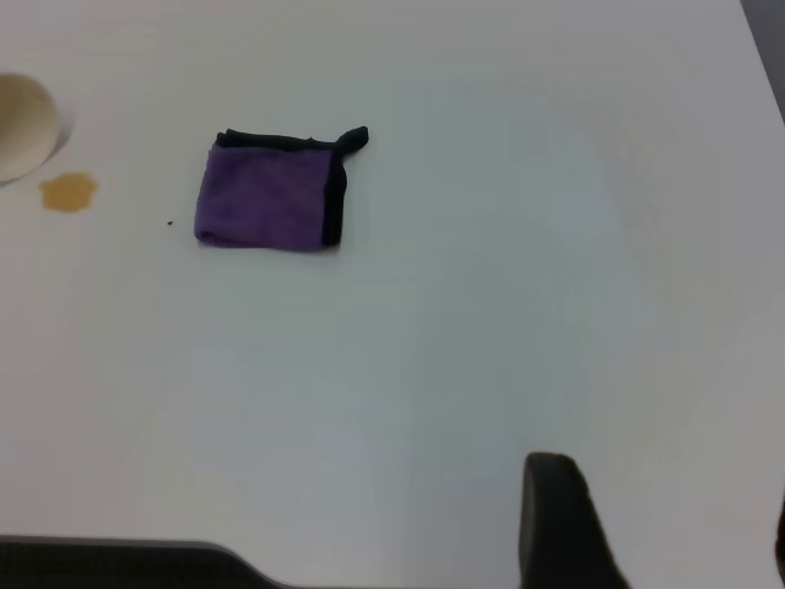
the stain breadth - 4.2 cm
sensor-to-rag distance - 58.0 cm
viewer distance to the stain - 59.7 cm
